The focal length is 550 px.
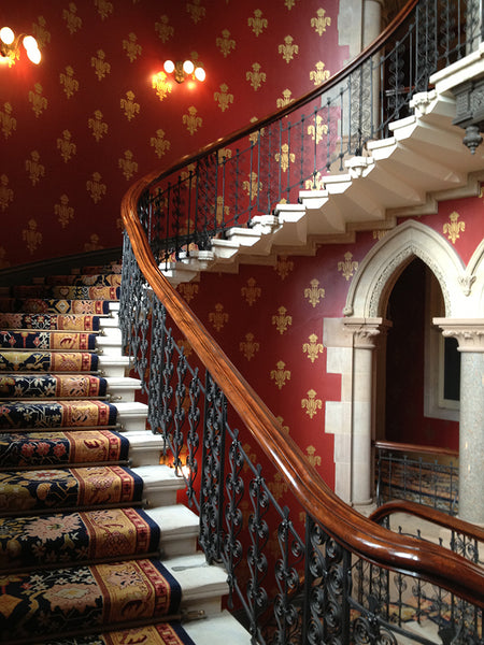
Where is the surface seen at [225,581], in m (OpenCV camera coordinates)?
(-0.06, 0.97, 2.07)

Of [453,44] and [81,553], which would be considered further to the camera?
[453,44]

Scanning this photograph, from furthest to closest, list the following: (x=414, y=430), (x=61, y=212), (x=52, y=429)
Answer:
(x=414, y=430) > (x=61, y=212) > (x=52, y=429)

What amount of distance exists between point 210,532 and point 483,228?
4033mm

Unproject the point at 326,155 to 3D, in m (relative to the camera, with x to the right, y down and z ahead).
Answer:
(1.00, -1.99, 6.55)

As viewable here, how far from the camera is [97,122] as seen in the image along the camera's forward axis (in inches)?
256

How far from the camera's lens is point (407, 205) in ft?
18.2

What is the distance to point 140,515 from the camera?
2.36 meters

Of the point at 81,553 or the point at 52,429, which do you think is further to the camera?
the point at 52,429

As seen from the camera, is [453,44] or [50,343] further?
[453,44]

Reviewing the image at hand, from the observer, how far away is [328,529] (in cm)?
147

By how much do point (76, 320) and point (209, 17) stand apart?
208 inches

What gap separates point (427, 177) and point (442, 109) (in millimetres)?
1102

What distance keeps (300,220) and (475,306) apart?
1800 millimetres

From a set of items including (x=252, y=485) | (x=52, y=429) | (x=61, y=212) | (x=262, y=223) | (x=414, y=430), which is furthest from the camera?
(x=414, y=430)

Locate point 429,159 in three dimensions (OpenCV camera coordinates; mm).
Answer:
(1578, -1370, 4637)

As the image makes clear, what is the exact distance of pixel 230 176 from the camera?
279 inches

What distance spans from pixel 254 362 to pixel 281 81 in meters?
3.65

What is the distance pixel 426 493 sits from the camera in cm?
601

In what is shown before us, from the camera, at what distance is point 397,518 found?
19.1 feet

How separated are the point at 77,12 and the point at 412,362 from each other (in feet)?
20.5

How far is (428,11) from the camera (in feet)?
14.5

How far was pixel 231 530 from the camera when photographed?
204 centimetres
